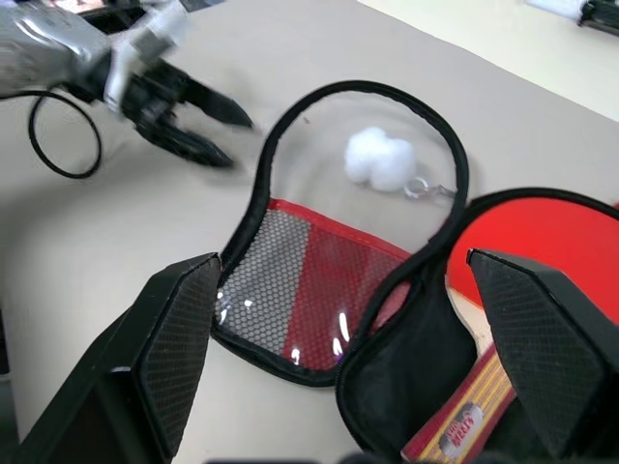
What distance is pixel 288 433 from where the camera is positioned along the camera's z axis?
223 mm

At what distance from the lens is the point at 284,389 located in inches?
9.39

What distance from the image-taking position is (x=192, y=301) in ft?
0.276

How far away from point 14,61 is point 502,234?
397mm

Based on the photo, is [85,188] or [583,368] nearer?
[583,368]

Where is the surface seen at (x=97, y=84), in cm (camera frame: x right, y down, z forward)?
(-18.1, -12.9, 33.1)

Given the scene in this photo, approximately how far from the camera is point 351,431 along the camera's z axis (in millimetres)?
213

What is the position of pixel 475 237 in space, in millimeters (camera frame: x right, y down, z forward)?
(132, 4, 295)

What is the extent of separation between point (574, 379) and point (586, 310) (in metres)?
0.013

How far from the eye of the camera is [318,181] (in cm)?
35.1

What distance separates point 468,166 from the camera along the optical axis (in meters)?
0.332

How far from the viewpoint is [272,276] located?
283 millimetres

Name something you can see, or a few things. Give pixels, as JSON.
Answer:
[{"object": "paddle", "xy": [543, 242]}]

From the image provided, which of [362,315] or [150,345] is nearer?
[150,345]

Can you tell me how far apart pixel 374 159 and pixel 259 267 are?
0.142 m

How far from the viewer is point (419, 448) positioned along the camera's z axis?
0.675 ft

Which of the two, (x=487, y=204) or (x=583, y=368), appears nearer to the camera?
(x=583, y=368)
